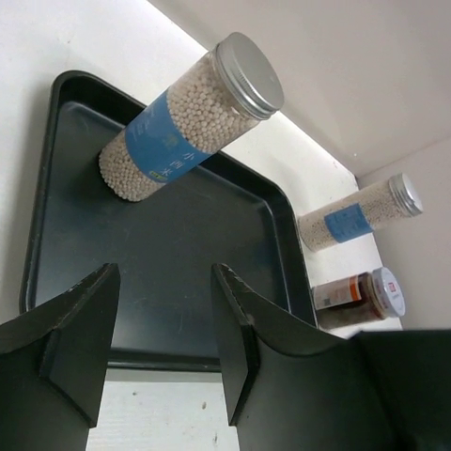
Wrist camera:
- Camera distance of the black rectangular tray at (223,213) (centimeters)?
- 42.0 cm
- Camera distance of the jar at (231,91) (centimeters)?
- 22.7 cm
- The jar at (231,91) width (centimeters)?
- 5.5 cm
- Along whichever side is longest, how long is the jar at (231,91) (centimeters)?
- 15.4 cm
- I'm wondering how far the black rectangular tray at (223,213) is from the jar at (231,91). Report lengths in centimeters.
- 20.6 cm
